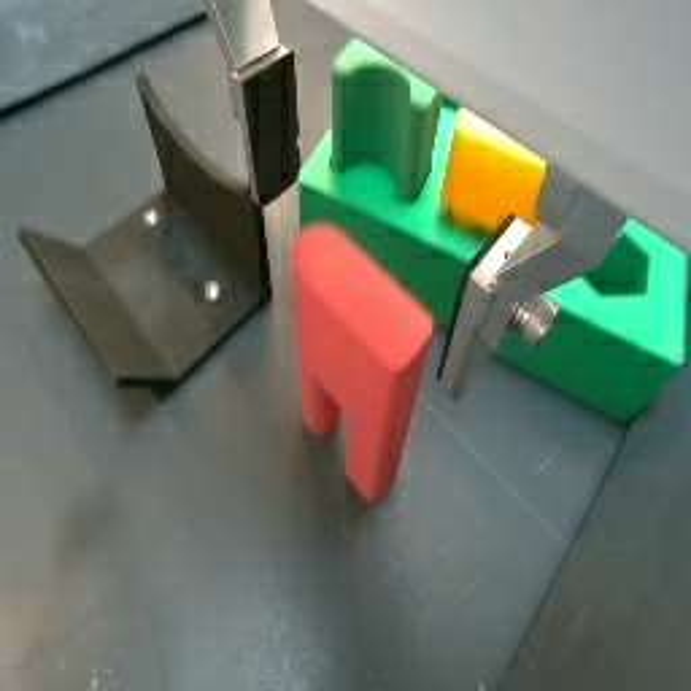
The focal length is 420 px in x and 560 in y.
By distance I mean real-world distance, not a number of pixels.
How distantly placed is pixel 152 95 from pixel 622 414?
1.092 feet

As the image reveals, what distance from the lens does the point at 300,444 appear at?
0.24m

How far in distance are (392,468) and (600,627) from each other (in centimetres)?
10.1

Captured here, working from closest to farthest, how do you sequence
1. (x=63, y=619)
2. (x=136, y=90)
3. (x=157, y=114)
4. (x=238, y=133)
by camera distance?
(x=63, y=619) → (x=157, y=114) → (x=238, y=133) → (x=136, y=90)

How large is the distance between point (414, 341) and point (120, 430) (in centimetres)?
18.4

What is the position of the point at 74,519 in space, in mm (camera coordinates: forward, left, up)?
(220, 139, -69)

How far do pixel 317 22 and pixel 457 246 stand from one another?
334 millimetres

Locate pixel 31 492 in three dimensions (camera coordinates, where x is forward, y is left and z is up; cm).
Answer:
(22.6, 16.6, -6.0)

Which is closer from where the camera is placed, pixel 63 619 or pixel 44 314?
pixel 63 619

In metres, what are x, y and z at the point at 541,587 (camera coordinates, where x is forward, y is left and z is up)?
(0.211, -0.103, -0.092)

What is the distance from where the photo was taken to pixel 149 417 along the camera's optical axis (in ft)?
0.81

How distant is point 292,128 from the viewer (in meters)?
0.16

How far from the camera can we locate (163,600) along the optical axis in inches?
8.04

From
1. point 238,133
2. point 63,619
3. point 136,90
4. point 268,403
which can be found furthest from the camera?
point 136,90

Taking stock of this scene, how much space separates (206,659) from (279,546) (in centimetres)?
5.0

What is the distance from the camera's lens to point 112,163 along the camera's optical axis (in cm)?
35.1

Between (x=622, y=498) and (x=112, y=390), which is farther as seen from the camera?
(x=112, y=390)

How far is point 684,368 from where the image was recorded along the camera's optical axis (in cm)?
24.9

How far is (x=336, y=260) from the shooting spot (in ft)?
0.56

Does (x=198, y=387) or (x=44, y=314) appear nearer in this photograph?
(x=198, y=387)

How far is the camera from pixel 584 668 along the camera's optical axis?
17.1cm

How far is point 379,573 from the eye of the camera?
0.21m
